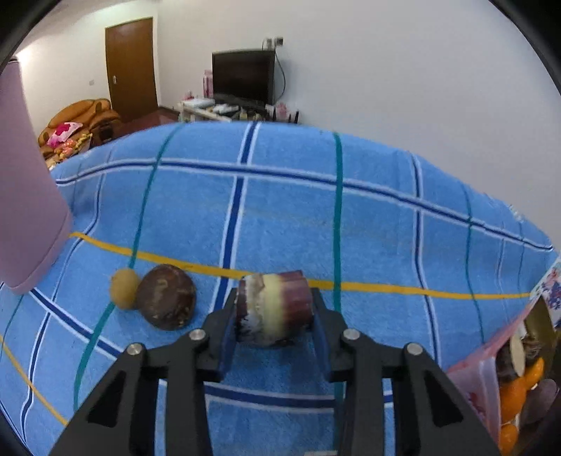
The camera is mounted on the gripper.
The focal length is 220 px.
how far apart the spot at pixel (x=125, y=115) and the spot at pixel (x=392, y=84)
(A) 158.6 inches
(B) 308.7 inches
Answer:
(A) 158.6 inches
How far from the camera would you say the spot at pixel (x=222, y=80) is?
(A) 103.3 inches
(B) 31.8 inches
(C) 57.3 inches
(D) 17.7 inches
Answer:
(C) 57.3 inches
What's the z-distance of the spot at pixel (x=210, y=205) from the camera?
(A) 11.3 inches
(B) 3.5 inches
(C) 20.5 inches
(D) 6.3 inches
Answer:
(D) 6.3 inches
